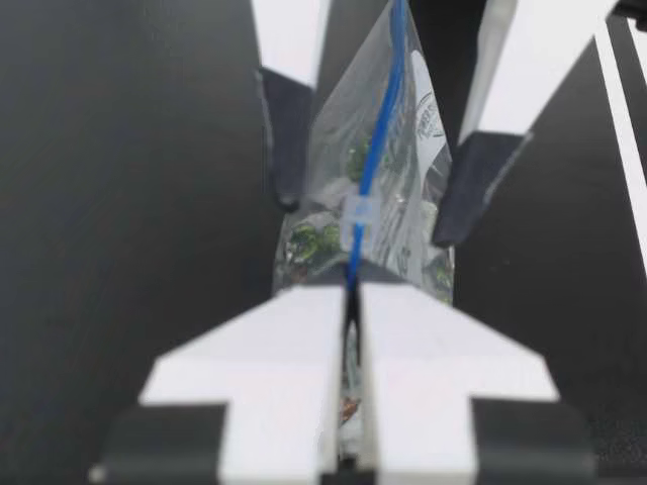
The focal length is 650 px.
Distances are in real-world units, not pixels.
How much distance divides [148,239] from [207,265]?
0.114 feet

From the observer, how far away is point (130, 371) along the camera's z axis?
274 mm

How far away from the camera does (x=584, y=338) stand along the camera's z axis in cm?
29.5

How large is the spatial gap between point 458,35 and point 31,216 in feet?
0.97

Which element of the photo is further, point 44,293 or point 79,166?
point 79,166

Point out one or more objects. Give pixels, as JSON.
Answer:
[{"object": "small pale plastic slider", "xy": [360, 215]}]

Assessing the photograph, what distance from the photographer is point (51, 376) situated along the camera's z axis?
0.890ft

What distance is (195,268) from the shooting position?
31.0 cm

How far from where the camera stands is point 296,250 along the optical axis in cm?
29.2

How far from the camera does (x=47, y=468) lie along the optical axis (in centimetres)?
24.7

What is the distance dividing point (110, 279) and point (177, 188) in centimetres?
6.4

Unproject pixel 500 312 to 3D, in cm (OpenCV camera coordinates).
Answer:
(7.3, 3.5, 30.1)

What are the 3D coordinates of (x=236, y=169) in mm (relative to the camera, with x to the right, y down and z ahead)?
(-59, -38, 354)

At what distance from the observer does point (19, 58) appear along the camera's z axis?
0.41 metres

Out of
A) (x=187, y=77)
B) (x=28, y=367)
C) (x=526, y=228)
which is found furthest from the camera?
(x=187, y=77)

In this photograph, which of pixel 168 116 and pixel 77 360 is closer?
pixel 77 360

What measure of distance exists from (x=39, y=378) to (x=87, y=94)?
0.620 feet

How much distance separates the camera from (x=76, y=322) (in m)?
0.29
